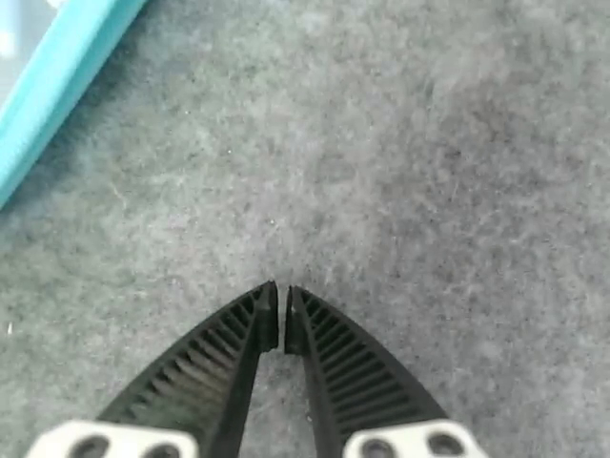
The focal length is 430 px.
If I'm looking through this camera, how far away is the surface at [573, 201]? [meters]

0.145m

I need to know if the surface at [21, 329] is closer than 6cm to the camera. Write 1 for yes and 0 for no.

0

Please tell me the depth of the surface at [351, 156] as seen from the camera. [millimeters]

139mm

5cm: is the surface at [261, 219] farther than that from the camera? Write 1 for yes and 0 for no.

1

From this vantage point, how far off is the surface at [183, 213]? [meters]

0.134m

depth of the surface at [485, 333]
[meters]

0.139m

